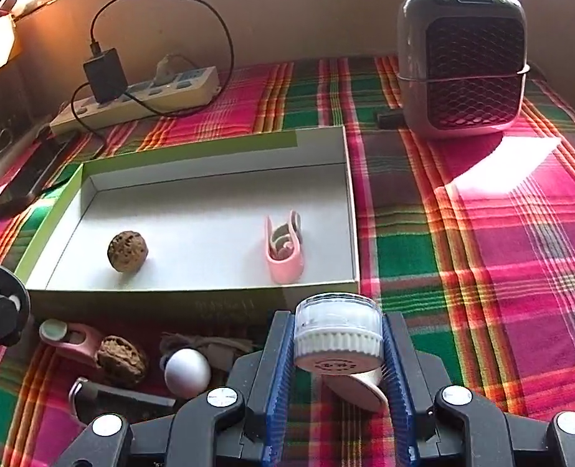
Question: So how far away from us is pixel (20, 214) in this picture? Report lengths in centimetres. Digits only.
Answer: 35

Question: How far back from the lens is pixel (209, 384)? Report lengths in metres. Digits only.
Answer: 0.19

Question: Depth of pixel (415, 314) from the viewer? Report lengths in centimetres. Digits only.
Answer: 20

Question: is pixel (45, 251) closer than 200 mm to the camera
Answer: no

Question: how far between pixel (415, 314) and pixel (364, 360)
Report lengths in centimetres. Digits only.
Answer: 11

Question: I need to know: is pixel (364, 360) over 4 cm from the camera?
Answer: yes

